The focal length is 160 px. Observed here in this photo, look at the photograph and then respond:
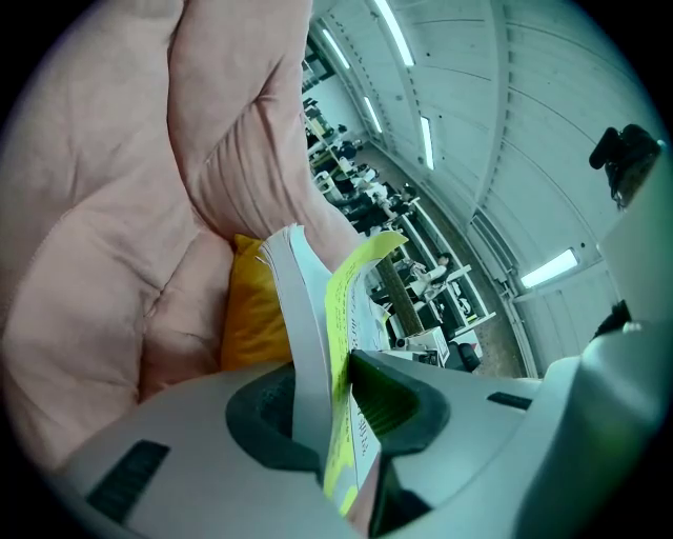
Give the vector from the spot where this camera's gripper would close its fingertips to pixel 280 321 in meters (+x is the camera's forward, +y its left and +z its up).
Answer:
(0.084, 0.078, -0.012)

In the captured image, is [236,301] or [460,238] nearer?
[236,301]

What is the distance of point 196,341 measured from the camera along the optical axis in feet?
0.504

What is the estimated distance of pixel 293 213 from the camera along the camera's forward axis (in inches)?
9.47

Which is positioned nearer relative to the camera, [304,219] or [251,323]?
[251,323]

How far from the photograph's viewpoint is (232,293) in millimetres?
205

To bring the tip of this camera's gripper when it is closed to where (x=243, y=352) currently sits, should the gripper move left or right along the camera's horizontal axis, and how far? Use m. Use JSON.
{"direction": "left", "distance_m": 0.115}

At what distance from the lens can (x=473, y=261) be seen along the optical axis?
115.69 inches

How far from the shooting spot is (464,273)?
8.177 ft

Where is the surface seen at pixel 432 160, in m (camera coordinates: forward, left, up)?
(2.656, -2.086, 2.349)

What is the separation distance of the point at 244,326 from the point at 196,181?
201 millimetres

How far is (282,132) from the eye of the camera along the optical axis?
17.2cm

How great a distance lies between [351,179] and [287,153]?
365.5 cm

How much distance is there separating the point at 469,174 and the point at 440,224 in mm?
1462

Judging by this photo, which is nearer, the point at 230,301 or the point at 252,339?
the point at 252,339

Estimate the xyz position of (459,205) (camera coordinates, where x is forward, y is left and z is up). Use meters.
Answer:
(3.156, -3.057, 1.603)

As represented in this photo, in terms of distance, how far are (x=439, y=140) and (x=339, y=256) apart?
4047 mm

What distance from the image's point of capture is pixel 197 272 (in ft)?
0.594

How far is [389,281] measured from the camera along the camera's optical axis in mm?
605

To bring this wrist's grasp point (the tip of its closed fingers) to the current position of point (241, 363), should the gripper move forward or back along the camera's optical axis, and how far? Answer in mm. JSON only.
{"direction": "forward", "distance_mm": 46}

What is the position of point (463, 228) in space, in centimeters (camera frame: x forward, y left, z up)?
(316.2, -311.1, 101.8)

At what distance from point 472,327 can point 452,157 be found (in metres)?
3.401

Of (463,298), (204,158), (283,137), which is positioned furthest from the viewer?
(463,298)

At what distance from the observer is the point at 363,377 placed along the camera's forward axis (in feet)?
0.284

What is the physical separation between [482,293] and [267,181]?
416.5cm

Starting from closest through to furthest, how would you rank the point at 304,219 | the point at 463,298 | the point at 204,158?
the point at 204,158 < the point at 304,219 < the point at 463,298

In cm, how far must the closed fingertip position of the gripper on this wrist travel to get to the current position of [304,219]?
21.1
